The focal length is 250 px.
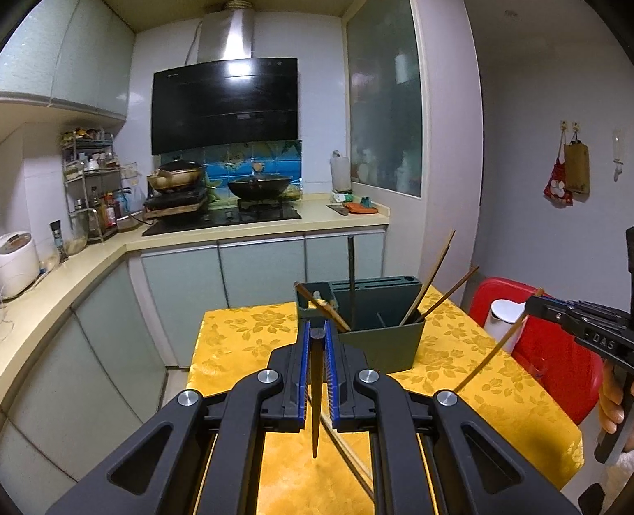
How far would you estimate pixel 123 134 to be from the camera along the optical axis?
109.0 cm

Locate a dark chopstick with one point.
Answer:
(315,404)

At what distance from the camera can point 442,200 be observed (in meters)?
0.858

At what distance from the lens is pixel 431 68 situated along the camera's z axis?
0.659 meters

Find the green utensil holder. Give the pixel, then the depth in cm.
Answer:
(380,342), 38.1 cm

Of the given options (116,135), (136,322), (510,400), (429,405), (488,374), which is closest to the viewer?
(429,405)

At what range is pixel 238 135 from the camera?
47.93 inches

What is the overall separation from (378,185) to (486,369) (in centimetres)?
100.9

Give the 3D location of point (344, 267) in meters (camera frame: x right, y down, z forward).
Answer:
(0.128, 0.047, 1.167)

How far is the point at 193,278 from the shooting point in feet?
3.269

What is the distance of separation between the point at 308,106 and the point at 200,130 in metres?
0.663

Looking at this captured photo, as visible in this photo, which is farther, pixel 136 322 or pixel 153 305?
pixel 153 305

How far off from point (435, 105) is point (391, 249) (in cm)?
66.4

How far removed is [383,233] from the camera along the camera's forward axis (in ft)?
3.791

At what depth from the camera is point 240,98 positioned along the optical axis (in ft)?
3.722

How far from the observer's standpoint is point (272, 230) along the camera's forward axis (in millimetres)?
1019

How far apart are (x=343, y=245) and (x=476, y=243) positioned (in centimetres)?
171.0

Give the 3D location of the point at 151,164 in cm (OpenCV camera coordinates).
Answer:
(-100.5, -57.8, 122.7)

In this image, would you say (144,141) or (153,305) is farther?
(144,141)
